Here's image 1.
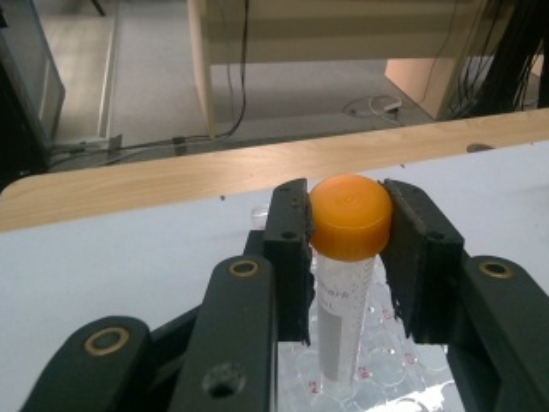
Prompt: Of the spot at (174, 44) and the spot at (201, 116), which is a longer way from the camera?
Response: spot at (174, 44)

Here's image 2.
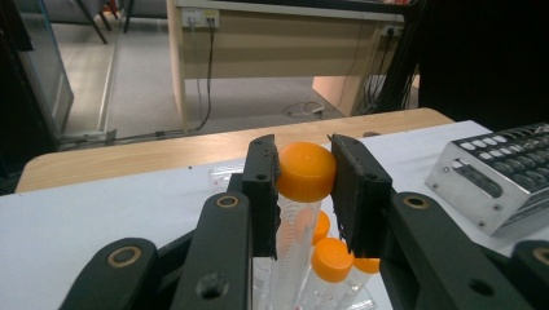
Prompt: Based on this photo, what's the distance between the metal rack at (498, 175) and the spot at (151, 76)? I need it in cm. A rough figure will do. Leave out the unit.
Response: 240

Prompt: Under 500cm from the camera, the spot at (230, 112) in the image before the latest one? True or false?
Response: true

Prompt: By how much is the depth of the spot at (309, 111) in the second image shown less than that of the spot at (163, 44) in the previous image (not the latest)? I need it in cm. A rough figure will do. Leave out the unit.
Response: 40

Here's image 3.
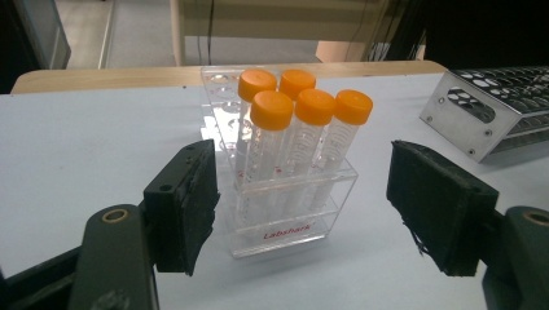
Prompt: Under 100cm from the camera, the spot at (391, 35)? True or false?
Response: false

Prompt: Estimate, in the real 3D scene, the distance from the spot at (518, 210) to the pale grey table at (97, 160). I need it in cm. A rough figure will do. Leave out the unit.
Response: 29

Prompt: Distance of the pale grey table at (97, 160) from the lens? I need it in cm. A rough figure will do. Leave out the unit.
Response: 25

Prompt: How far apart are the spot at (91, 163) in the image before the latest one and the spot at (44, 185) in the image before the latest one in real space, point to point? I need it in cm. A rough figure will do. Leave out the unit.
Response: 6

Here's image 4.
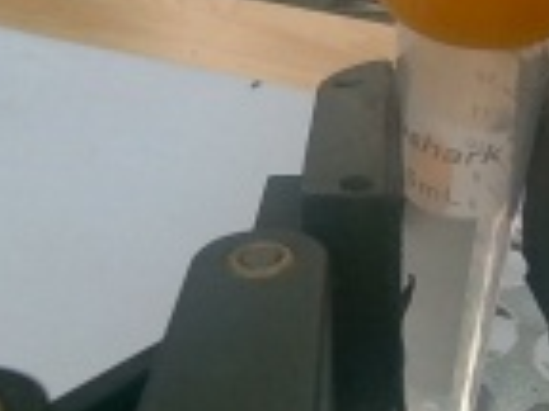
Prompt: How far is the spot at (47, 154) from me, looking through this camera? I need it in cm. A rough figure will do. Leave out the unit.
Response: 39

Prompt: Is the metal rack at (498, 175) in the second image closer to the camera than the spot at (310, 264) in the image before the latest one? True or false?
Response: false

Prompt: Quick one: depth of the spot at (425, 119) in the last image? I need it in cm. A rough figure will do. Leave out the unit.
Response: 8

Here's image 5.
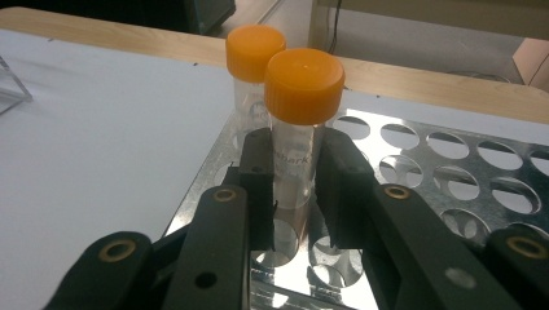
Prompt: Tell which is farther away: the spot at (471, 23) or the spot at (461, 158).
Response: spot at (471, 23)

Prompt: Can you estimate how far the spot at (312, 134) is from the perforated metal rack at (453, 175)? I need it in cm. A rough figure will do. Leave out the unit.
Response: 9

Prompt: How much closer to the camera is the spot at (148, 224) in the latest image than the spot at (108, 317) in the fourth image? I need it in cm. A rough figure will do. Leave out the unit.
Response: 13

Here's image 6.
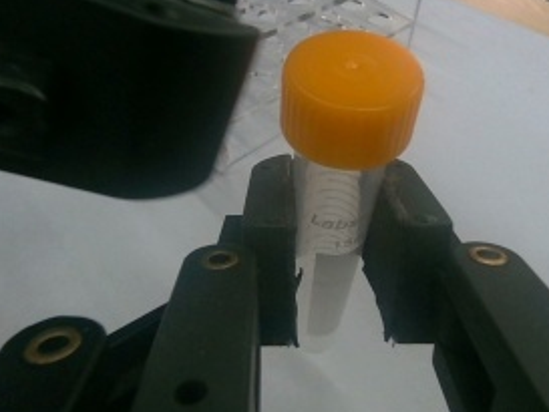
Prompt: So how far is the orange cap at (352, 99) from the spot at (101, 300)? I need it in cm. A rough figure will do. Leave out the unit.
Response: 17

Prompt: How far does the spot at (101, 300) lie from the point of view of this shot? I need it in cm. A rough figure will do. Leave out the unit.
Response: 19

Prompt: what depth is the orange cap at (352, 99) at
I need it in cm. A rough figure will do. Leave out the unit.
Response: 5

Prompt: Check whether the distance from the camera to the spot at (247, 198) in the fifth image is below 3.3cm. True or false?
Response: false

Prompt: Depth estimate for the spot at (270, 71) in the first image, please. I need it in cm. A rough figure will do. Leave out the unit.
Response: 226

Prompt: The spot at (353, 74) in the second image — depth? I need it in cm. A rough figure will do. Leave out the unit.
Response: 178

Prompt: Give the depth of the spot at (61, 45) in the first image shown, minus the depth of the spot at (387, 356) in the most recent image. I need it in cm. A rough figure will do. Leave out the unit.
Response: 220

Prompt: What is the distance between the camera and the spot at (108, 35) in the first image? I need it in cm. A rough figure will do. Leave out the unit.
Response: 255

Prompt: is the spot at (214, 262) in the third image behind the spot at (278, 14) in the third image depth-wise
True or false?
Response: false

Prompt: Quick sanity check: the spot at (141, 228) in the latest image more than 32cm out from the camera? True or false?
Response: false

